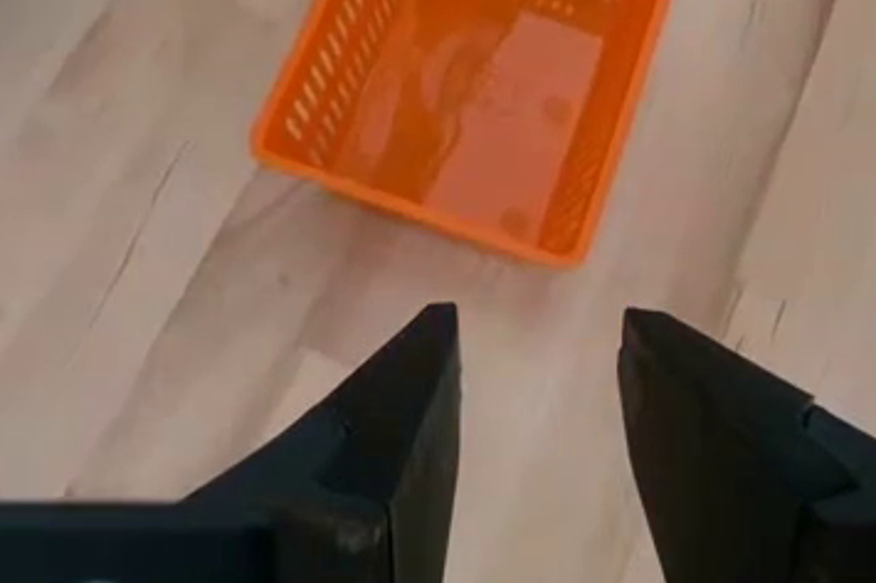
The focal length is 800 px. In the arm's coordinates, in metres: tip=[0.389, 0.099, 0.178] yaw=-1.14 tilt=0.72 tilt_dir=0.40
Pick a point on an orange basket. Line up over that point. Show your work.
Orange basket: at (455, 95)
Spot straight below the gripper: (487, 431)
Error right in the picture: about -0.013 m
Error up in the picture: about 0.129 m
Picture right, in the arm's axes = (cos(yaw), sin(yaw)) = (cos(-1.14), sin(-1.14)) = (0.418, -0.909)
Picture up, in the arm's axes = (-sin(yaw), cos(yaw)) = (0.909, 0.418)
Move = error right * picture right + error up * picture up = -0.013 * (0.418, -0.909) + 0.129 * (0.909, 0.418) = (0.112, 0.066) m
New position = tip + move = (0.389, 0.099) + (0.112, 0.066) = (0.501, 0.165) m
Distance to move = sqrt(0.112^2 + 0.066^2) = 0.130 m
Lined up before moving (within 0.02 m)? 0.130 >= 0.02, so no
